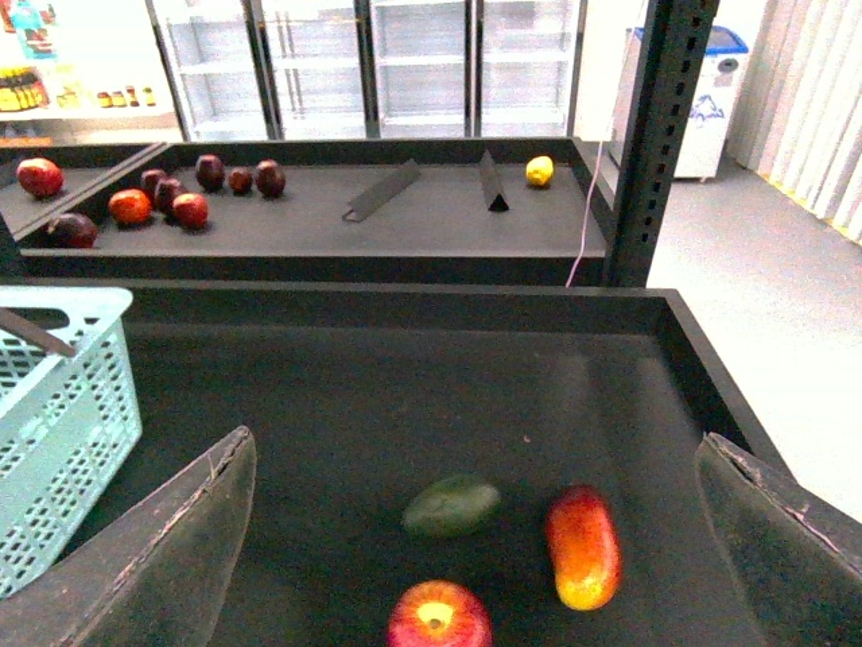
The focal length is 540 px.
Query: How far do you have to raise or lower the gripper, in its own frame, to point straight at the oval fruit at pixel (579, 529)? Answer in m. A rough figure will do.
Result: Move the gripper 0.32 m down.
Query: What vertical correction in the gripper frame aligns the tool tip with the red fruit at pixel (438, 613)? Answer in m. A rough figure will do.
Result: You'd move 0.32 m down.
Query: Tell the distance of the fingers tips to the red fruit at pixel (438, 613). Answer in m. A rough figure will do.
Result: 0.36 m, roughly.
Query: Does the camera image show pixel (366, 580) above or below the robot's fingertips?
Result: Pixel (366, 580) appears below the robot's fingertips in the camera image.
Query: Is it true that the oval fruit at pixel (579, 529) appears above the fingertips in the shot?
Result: No.
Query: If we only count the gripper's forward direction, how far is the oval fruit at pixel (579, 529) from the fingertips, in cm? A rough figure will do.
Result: About 25 cm.
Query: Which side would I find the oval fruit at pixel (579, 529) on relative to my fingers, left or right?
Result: Right!
